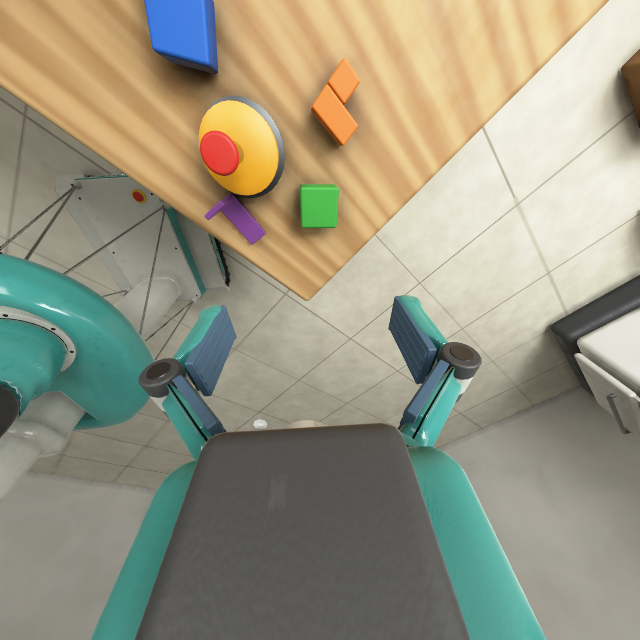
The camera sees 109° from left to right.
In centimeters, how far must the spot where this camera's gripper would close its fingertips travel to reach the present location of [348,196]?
32.9

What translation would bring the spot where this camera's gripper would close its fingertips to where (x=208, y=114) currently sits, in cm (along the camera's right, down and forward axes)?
(-13.0, -24.7, 13.5)

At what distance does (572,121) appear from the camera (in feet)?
3.209

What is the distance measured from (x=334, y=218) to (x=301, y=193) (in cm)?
6.4

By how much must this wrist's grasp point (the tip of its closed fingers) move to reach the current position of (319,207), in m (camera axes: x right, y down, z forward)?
(0.004, -0.176, 0.218)

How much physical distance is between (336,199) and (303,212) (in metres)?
0.055

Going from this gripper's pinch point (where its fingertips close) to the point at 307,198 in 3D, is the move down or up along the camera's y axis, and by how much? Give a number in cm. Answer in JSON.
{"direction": "up", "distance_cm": 18.5}

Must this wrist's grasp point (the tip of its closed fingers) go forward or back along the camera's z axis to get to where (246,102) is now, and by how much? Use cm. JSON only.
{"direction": "forward", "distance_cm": 15.2}

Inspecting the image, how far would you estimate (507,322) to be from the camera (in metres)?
1.689

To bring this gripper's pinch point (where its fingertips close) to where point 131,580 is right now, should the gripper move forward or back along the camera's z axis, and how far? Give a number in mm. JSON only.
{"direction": "back", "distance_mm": 99}

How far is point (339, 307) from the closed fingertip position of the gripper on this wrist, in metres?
1.351

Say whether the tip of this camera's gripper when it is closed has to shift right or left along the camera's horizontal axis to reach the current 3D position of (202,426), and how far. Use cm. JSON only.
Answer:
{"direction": "left", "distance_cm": 3.3}

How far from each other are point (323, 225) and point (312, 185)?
6.0cm

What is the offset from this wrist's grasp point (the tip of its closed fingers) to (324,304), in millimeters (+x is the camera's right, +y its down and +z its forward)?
(34, -98, 1318)

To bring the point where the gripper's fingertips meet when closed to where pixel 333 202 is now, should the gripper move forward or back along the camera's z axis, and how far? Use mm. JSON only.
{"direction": "forward", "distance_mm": 216}

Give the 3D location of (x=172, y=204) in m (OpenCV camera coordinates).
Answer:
(-0.244, -0.191, 0.371)

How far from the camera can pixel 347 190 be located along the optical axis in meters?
0.379

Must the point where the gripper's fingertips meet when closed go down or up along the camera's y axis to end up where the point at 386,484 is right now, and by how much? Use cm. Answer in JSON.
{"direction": "down", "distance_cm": 2.3}

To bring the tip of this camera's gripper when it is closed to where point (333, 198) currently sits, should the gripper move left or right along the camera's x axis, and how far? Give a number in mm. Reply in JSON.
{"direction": "right", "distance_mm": 26}

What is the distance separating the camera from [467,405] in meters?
2.391
